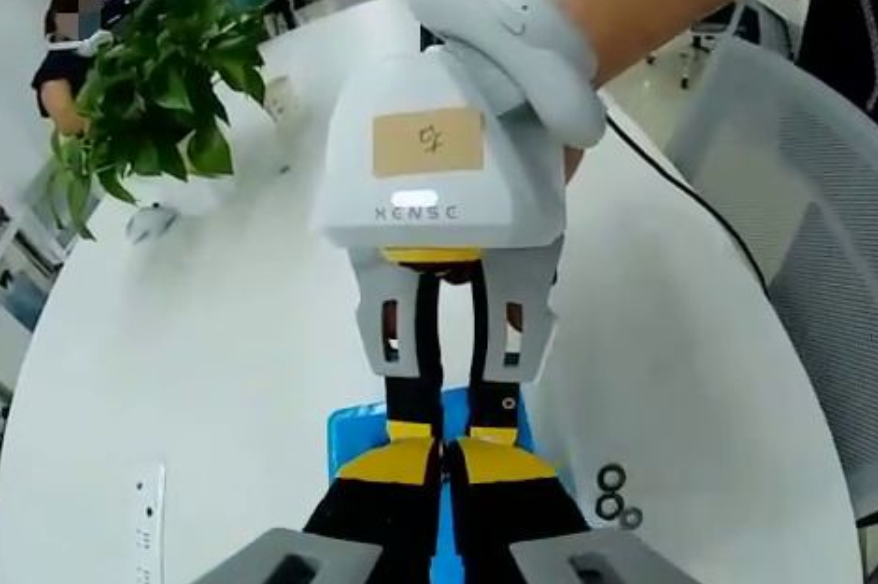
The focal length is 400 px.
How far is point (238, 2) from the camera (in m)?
1.193
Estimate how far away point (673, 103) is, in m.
1.749
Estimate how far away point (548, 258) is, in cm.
14.9
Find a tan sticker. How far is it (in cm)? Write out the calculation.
Position in the image: (432, 139)
Endpoints: (374, 145), (482, 137)
Apparent size = √((482 - 374)² + (145 - 137)²) = 108 px
True size ≈ 2.5 cm
Depth = focal length · true size / apparent size = 400 · 2.5 / 108 = 9.3 cm
